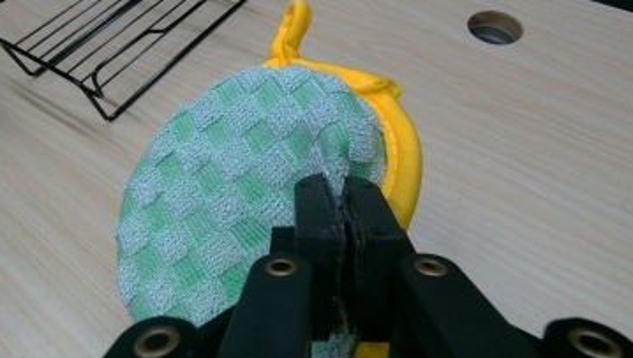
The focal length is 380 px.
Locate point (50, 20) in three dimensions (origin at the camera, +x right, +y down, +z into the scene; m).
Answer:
(-0.282, -0.169, 0.392)

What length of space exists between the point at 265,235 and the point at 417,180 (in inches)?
2.23

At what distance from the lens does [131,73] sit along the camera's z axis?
1.131ft

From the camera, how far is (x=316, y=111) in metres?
0.122

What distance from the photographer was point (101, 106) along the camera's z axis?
1.063ft

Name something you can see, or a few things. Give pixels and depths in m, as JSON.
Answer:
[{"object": "counter", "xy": [561, 175], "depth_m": 0.279}]

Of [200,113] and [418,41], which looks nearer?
[200,113]

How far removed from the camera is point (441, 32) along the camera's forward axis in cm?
36.3

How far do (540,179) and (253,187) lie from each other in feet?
0.784

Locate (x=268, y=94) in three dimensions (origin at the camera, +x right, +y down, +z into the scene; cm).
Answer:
(-1.7, -2.9, 13.3)

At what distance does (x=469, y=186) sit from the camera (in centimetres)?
27.6

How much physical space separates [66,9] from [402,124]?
429 millimetres

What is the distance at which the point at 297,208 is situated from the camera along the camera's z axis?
0.088 meters

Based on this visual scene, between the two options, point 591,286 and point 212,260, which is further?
point 591,286

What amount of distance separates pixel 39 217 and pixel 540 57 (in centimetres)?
42.6

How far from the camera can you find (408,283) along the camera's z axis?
6.8 cm

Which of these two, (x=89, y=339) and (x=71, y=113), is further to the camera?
(x=71, y=113)

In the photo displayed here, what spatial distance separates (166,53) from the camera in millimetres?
357
